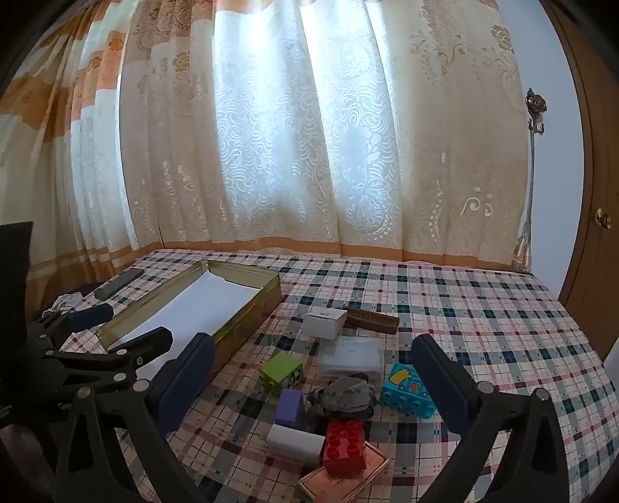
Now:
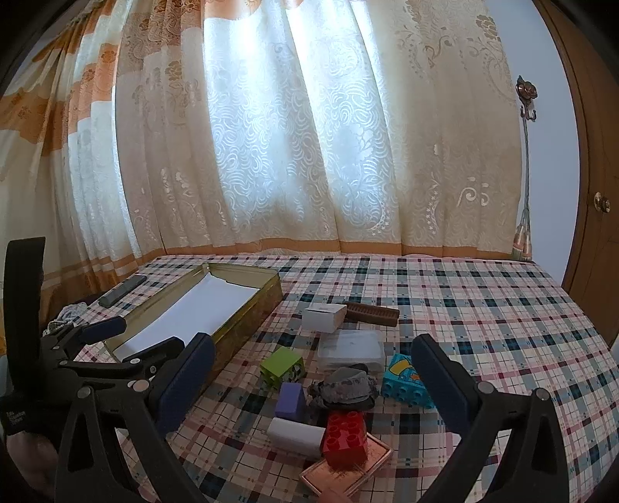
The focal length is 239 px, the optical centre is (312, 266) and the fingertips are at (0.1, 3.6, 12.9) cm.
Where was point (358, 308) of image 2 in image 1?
[359, 314]
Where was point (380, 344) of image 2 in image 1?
[380, 352]
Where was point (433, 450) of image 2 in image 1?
[429, 459]
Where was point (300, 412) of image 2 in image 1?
[299, 419]
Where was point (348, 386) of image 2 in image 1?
[349, 395]
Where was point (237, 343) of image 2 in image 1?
[235, 344]
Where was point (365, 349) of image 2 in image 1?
[365, 357]
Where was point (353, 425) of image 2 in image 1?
[353, 435]
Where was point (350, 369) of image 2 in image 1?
[352, 378]
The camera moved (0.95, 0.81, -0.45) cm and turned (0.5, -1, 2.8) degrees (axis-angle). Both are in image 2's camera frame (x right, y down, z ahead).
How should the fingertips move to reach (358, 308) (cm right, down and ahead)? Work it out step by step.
In image 1: (359, 314)
Lens distortion: small
With the camera's turn undone = (359, 314) rotated by (-0.5, 1, -2.8) degrees = (366, 314)
Disparity in x = 366 - 358 = 8 px, too small to triangulate
Depth by eye: about 35.0 cm
Right of the camera: about 6.9 cm
Down from the camera: about 6.3 cm
From the fingertips = (right, down, depth) - fingertips = (6.9, 6.3, 35.0) - (0.1, 3.6, 12.9) = (6.8, 2.7, 22.1) cm
Is that point where the fingertips would close? no
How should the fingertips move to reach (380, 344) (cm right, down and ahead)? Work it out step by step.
In image 1: (380, 352)
Lens distortion: small
With the camera's turn undone = (380, 352) rotated by (-0.5, 1, -2.8) degrees = (389, 351)
Disparity in x = 389 - 380 = 9 px, too small to triangulate
Depth by eye: about 26.2 cm
Right of the camera: about 8.0 cm
Down from the camera: about 9.1 cm
From the fingertips = (right, down, depth) - fingertips = (8.0, 9.1, 26.2) - (0.1, 3.6, 12.9) = (7.9, 5.5, 13.3) cm
Is that point where the fingertips would close? no
